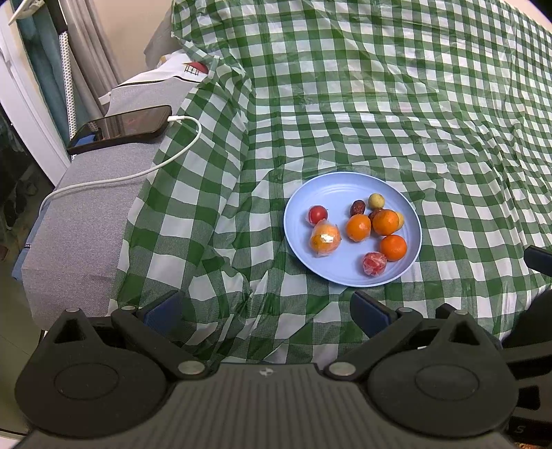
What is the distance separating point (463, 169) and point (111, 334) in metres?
0.596

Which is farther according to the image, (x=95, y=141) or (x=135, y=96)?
(x=135, y=96)

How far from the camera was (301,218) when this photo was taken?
36.7cm

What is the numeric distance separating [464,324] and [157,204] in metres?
0.288

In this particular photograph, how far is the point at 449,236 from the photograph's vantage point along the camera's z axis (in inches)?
12.96

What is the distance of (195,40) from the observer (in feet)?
1.661

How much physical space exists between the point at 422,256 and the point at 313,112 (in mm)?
418

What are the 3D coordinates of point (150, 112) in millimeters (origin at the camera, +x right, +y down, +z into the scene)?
(-168, -167, 311)

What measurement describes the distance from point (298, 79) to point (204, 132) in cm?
32.9

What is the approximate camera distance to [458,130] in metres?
0.481

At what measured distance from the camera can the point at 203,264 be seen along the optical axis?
0.940ft

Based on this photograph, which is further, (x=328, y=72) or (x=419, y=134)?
(x=328, y=72)

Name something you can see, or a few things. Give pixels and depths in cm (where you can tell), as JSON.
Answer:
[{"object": "grey padded armrest", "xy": [76, 221], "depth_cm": 21.2}, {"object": "wrapped red fruit", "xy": [374, 263], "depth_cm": 29.6}, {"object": "light blue plate", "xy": [310, 193], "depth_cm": 39.0}, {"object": "checked cloth", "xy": [396, 103], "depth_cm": 54.2}, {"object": "phone", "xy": [120, 129], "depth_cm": 29.0}, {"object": "white charging cable", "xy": [140, 174]}]

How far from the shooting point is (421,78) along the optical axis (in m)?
0.518

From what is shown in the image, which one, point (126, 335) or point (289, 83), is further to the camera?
point (289, 83)

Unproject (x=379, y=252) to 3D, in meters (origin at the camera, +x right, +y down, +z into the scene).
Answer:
(0.152, 0.031, 0.329)

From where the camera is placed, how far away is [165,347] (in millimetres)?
66

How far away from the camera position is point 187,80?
0.420m
